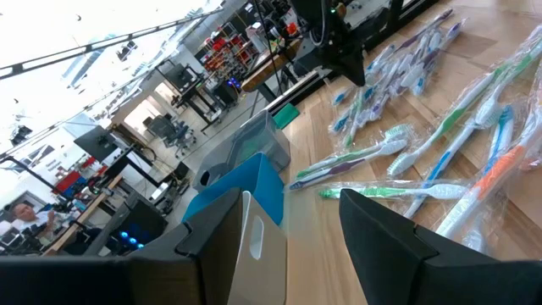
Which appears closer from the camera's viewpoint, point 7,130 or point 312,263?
point 312,263

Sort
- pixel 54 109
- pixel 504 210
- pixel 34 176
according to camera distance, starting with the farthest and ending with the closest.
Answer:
pixel 54 109, pixel 34 176, pixel 504 210

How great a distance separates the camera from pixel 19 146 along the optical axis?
3.306 meters

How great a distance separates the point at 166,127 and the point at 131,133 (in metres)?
0.492

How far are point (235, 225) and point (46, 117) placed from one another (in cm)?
461.6

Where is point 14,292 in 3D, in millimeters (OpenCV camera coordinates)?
(-34, 18, 35)

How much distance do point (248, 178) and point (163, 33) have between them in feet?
14.620

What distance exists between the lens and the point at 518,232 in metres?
0.181

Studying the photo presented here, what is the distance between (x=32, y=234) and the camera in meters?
2.514

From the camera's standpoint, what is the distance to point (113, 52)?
403.5 cm

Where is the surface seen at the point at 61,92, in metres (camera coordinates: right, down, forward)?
(-2.922, -0.861, 3.743)

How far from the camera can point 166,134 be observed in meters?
4.179

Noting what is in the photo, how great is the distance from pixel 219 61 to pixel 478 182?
4229mm

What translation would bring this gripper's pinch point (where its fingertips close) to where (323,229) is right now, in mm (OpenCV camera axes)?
(46, 63, 196)

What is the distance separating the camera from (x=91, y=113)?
3.869m

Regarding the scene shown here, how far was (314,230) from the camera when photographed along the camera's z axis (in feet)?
1.025

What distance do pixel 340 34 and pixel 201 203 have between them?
35.1 cm

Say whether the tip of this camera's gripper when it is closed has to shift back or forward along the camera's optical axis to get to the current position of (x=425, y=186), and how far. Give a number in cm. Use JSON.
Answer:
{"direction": "forward", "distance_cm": 14.3}

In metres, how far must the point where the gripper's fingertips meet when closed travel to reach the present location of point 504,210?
0.181

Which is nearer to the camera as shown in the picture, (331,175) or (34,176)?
(331,175)

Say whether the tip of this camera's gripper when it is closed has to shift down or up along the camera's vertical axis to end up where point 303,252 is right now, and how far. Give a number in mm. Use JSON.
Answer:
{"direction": "down", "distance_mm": 87}

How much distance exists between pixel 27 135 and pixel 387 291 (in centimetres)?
456.4

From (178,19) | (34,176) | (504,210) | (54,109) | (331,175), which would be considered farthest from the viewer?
(178,19)

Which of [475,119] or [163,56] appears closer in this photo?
[475,119]

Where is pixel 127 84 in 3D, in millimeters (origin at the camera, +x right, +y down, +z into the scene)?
(-2235, -1087, 4182)

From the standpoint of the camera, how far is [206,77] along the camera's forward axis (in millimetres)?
4174

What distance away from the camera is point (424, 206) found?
241mm
